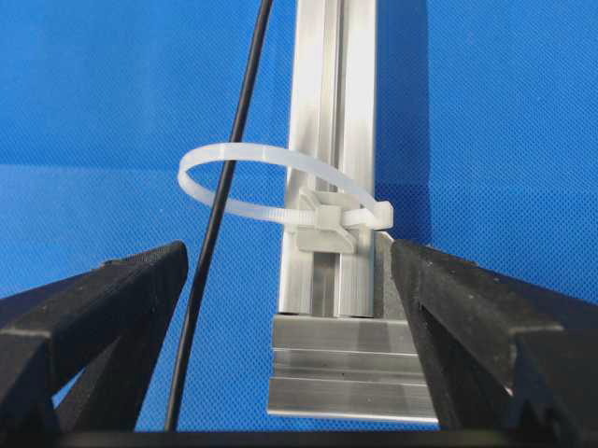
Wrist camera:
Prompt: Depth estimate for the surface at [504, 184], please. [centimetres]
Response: approx. 22.9 centimetres

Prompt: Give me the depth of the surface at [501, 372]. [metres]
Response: approx. 0.089 metres

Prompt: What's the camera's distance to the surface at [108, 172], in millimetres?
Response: approx. 241 millimetres

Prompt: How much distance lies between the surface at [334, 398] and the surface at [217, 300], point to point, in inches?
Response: approx. 2.5 inches

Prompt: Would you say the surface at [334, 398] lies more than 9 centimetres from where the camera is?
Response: yes

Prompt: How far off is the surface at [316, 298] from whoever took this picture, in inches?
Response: approx. 7.6 inches

